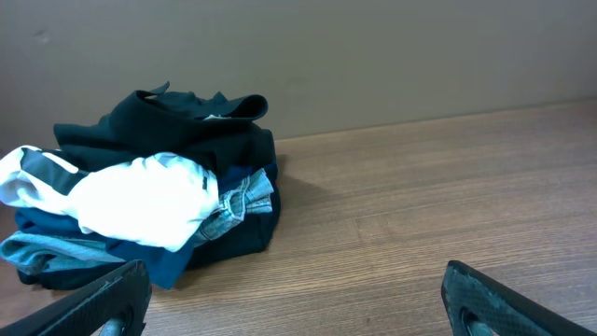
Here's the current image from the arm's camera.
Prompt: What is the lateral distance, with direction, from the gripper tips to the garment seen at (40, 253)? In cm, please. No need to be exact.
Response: 26 centimetres left

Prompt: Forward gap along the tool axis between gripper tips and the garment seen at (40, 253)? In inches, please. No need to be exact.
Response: Approx. 7 inches

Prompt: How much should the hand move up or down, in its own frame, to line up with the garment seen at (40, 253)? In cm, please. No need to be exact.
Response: 14 centimetres down

